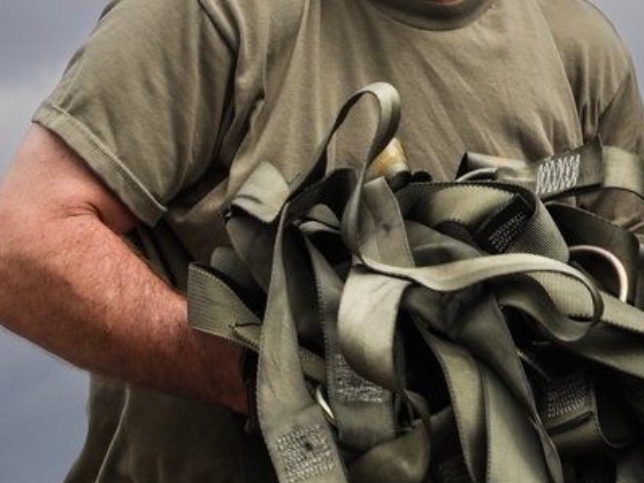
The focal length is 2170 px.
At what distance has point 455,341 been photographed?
2.68m

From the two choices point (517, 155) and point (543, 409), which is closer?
point (543, 409)

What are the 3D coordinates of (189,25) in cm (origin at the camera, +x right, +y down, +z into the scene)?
(-20, -32, 320)

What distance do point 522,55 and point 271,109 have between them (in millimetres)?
475

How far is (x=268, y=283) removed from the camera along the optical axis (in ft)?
9.18

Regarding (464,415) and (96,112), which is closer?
(464,415)

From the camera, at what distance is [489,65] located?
3415 millimetres

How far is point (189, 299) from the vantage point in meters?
2.84

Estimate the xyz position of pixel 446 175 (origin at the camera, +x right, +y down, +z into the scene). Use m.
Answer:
(0.19, -0.10, 3.30)

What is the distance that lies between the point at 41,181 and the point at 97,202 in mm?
87

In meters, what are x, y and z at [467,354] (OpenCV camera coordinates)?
(0.18, 0.14, 2.67)

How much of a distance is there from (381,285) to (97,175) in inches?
25.9

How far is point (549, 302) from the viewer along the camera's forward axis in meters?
2.70

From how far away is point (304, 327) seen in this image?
9.06 ft

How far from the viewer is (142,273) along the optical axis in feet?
9.94

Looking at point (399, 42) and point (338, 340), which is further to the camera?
point (399, 42)

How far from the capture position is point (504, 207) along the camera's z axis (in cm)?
284

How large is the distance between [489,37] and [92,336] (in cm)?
86

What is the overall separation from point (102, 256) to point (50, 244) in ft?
0.25

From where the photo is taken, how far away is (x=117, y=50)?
126 inches

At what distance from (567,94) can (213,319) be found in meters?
0.95
